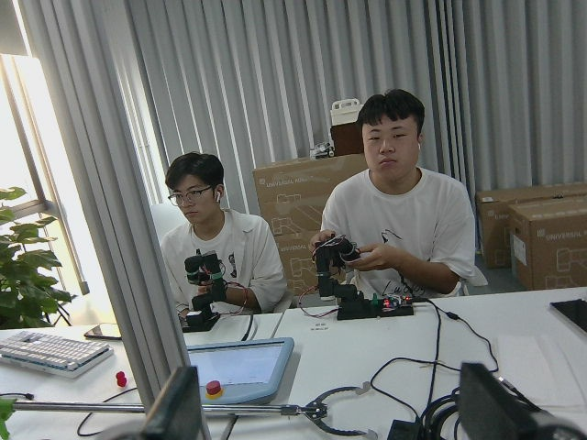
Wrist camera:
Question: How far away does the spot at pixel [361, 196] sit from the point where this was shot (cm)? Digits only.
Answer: 146.1

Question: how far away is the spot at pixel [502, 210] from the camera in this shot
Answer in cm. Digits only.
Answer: 282.3

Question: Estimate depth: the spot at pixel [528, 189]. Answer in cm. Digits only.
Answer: 305.0

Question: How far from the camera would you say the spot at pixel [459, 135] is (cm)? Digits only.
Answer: 308.1

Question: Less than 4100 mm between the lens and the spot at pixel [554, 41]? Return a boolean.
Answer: true

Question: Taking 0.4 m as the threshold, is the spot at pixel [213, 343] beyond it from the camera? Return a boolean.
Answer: true

